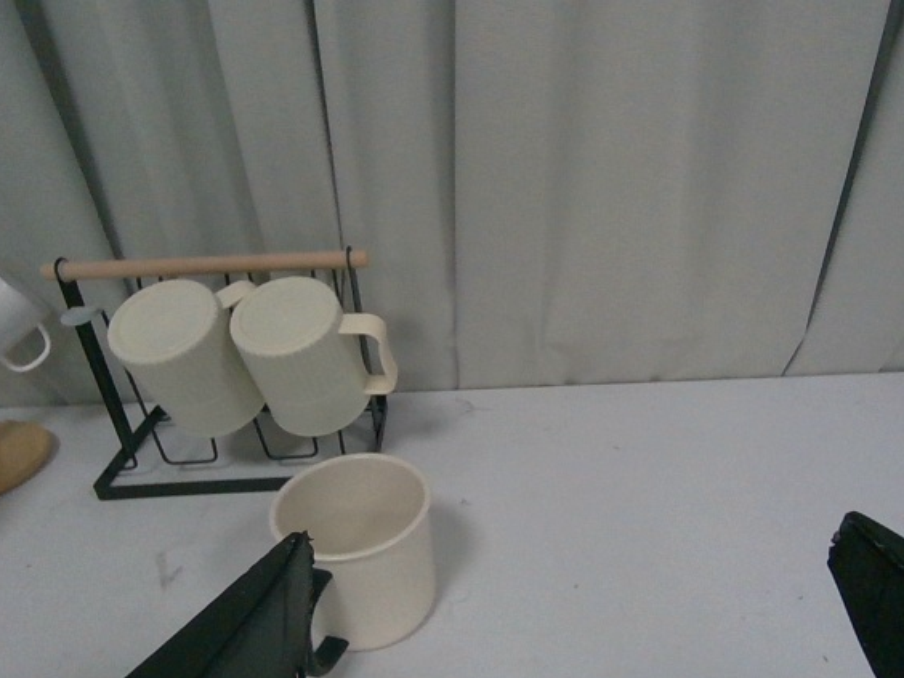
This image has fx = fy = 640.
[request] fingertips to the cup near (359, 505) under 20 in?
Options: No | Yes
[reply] Yes
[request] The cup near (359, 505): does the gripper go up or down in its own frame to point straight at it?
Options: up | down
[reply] down
